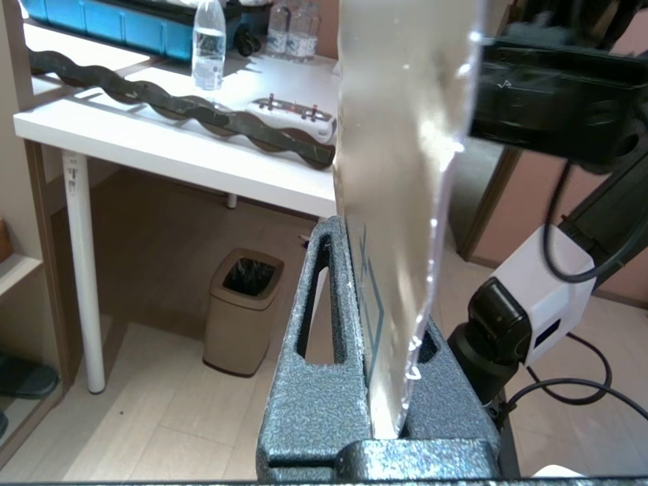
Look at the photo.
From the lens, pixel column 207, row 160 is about 67.1cm away.
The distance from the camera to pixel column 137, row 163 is 66.4cm.
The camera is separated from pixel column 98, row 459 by 91.5cm.
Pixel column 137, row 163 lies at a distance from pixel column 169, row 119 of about 11.9cm.
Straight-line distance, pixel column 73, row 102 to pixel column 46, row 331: 49.2cm.
